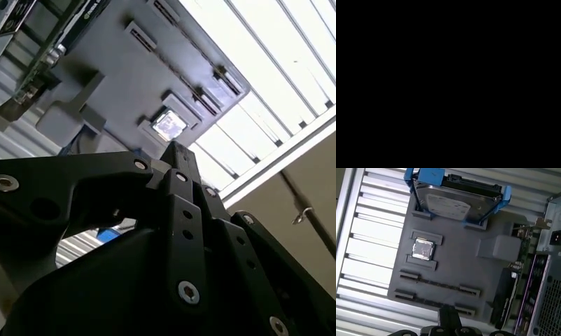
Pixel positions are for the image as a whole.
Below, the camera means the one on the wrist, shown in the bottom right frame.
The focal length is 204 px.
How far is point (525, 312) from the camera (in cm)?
34.5
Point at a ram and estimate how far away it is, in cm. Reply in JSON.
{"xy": [440, 284], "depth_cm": 36.8}
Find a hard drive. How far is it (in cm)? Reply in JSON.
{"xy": [456, 205], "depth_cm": 26.8}
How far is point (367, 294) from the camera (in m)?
0.380
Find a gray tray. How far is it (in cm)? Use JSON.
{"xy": [449, 256], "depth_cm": 36.8}
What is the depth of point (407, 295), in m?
0.348
